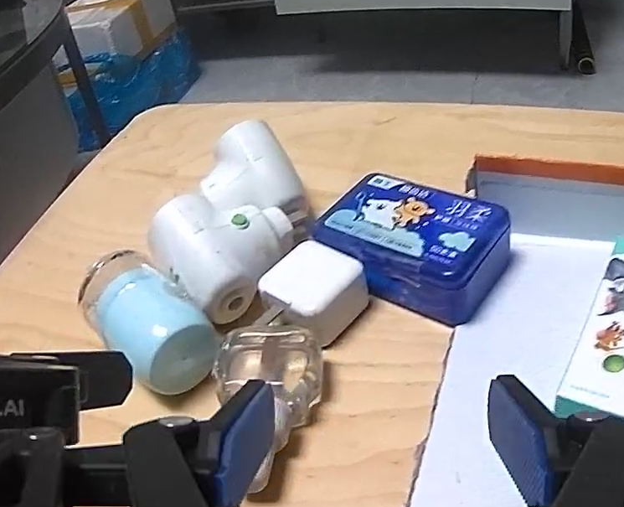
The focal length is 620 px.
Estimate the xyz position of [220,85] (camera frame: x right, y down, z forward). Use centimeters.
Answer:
(-21.9, -39.2, 142.3)

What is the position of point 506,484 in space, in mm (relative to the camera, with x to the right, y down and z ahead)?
(73, 90, 222)

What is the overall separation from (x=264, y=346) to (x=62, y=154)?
592 mm

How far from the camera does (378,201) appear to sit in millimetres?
320

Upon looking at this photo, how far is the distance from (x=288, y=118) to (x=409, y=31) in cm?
111.9

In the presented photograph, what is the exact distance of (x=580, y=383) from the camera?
0.700 ft

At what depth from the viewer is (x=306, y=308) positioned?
0.281 metres

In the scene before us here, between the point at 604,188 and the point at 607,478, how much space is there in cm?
24.6

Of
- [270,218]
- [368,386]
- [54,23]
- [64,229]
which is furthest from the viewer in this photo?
[54,23]

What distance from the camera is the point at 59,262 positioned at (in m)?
0.387

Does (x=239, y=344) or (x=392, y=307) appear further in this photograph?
(x=392, y=307)

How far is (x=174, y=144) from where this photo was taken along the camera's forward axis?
47.6 centimetres

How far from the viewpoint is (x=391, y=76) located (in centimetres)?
130.8

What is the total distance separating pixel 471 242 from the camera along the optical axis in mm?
279

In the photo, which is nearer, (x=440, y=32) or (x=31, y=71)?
(x=31, y=71)

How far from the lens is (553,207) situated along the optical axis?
30.2 centimetres

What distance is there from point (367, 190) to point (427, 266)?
0.069 meters

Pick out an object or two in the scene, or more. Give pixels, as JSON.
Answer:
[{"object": "clear bottle", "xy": [270, 367]}]
